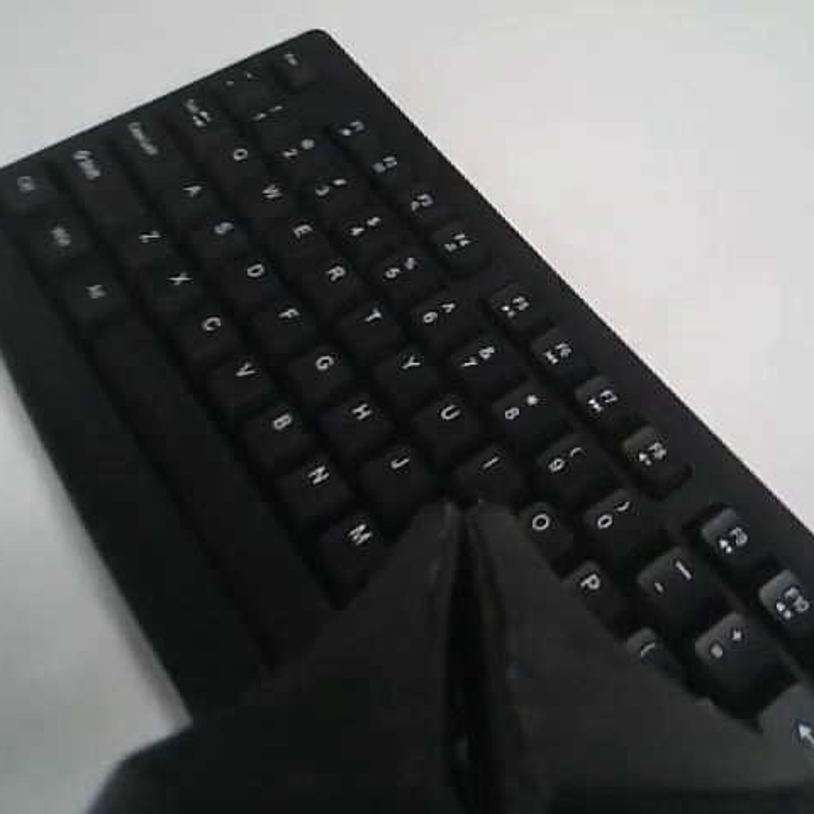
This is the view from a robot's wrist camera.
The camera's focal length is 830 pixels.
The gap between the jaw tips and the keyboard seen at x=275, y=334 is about 5.1 in.
